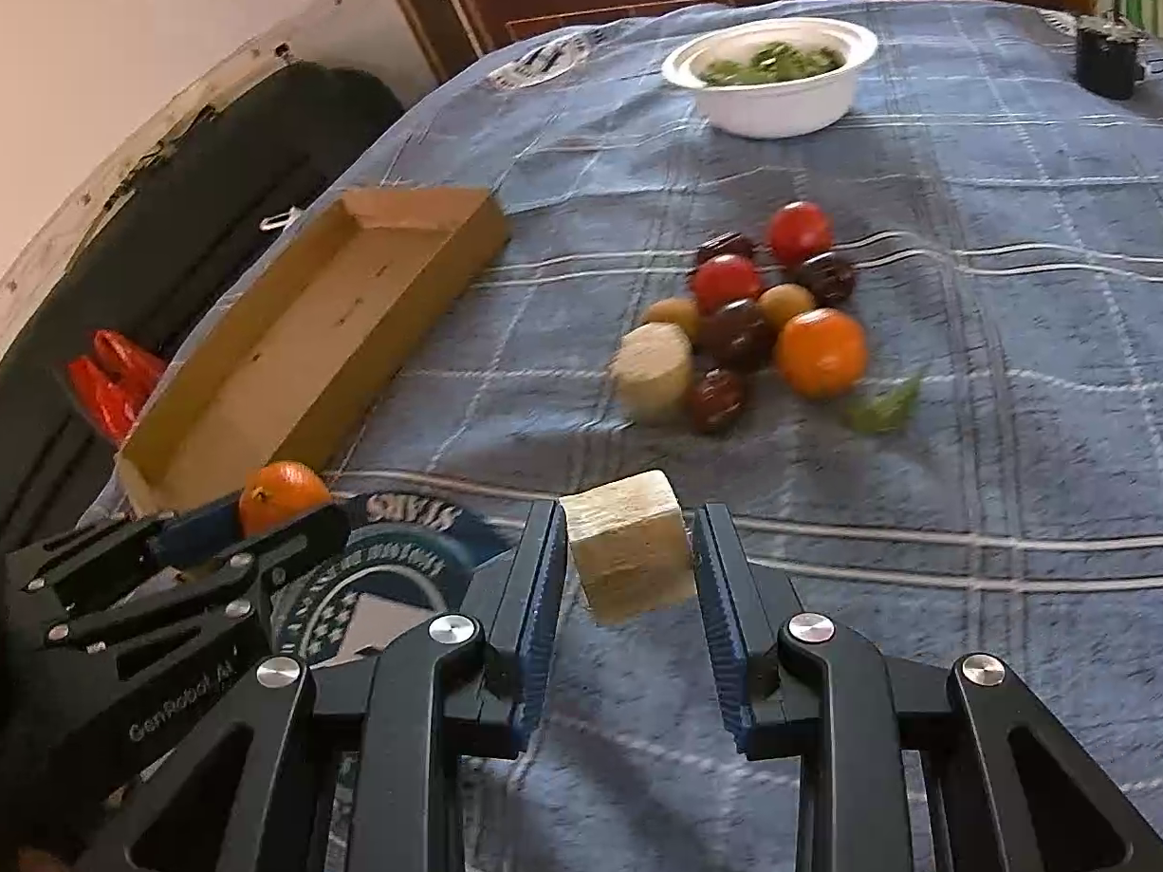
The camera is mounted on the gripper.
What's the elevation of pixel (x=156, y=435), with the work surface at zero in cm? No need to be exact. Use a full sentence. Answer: Pixel (x=156, y=435) is 2 cm above the work surface.
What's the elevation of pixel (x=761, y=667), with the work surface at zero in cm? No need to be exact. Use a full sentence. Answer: Pixel (x=761, y=667) is 11 cm above the work surface.
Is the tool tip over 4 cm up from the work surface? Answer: Yes
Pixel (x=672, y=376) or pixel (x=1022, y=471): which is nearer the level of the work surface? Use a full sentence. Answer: Of pixel (x=672, y=376) and pixel (x=1022, y=471), pixel (x=1022, y=471) is lower.
